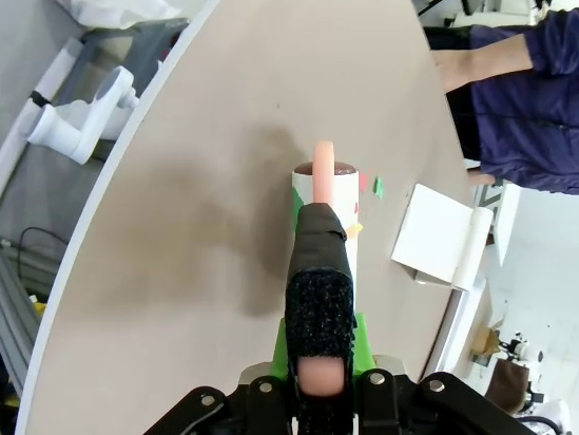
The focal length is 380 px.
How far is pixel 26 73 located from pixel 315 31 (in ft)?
2.377

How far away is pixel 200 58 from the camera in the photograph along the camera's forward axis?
0.609 feet

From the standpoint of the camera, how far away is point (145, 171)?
177mm

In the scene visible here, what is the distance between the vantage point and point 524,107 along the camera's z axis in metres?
0.613

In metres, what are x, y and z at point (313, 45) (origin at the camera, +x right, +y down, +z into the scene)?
(0.016, -0.121, 0.251)

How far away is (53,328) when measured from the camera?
5.89 inches

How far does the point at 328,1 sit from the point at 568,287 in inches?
176.11

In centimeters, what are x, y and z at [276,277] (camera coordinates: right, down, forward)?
(-0.9, 4.3, 27.2)

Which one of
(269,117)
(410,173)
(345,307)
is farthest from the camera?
(410,173)

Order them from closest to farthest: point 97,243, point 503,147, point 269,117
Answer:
point 97,243, point 269,117, point 503,147

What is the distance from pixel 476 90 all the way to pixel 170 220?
26.68 inches

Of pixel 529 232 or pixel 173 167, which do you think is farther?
pixel 529 232

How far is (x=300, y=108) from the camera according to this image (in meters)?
0.256

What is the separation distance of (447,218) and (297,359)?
40.6 cm

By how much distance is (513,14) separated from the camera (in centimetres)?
259.8

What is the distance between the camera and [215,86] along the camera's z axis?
19.8 centimetres

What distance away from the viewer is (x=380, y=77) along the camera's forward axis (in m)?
0.331

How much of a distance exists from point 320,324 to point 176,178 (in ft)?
0.406

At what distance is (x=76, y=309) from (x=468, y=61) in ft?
2.206

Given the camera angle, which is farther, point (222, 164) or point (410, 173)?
point (410, 173)

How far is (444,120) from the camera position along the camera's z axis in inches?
19.48

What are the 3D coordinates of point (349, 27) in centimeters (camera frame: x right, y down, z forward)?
(4.6, -15.3, 27.9)

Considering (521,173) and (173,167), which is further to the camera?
(521,173)
